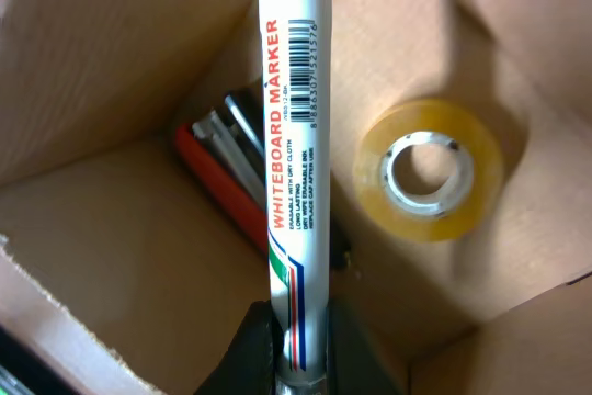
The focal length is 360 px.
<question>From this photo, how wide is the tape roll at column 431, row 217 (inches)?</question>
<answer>~2.2 in</answer>
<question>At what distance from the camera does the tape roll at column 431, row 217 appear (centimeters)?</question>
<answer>~14.5 cm</answer>
